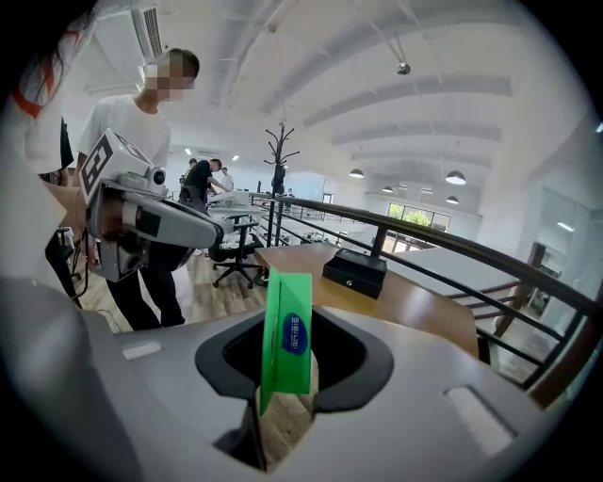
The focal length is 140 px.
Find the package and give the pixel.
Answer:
(287, 343)

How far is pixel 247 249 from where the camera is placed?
151.2cm

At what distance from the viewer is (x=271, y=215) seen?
59.64 inches

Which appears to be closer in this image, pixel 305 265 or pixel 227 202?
pixel 305 265

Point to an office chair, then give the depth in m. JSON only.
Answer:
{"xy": [233, 252], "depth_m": 1.430}

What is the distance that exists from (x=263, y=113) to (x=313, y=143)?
1.985m

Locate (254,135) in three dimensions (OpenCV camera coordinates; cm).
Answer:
(-144.4, -323.0, 372.5)

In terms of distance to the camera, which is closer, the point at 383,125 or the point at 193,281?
the point at 193,281

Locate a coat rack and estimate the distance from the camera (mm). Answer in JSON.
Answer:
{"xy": [280, 163], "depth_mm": 1337}

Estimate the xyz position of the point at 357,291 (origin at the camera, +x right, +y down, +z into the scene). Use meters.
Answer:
(0.220, 0.205, 0.518)

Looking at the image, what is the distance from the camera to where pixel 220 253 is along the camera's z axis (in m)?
1.386

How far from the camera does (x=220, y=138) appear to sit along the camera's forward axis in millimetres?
3394

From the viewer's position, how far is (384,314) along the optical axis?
0.398 meters

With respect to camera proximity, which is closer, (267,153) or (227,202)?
(227,202)

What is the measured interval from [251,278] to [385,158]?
5.907 m

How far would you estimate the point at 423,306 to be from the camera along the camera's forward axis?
1.441 feet

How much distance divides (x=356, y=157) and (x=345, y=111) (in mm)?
2527

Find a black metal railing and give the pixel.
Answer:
[442, 246]

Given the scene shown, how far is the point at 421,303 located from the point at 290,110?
4995 mm

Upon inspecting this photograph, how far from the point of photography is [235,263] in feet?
5.394

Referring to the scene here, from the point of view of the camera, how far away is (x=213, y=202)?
1.971 m
